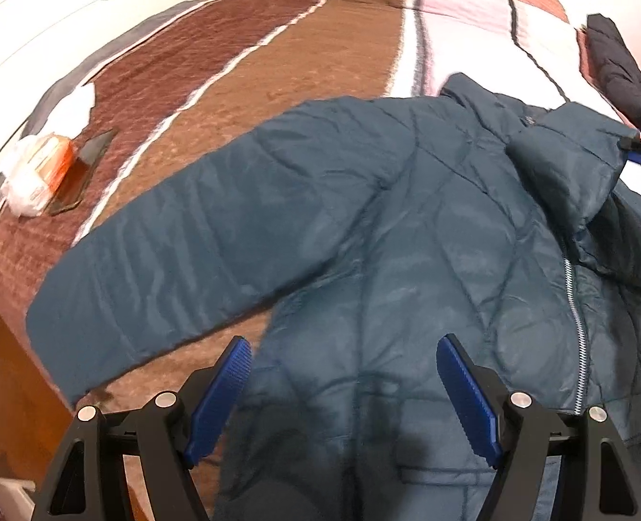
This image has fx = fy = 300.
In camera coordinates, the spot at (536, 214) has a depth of 237 mm.
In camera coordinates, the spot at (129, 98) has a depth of 387 mm.
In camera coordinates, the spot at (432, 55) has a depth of 448 mm.
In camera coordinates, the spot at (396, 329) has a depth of 185 mm.
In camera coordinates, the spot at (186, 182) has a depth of 256 mm.
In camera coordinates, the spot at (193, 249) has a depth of 220 mm.
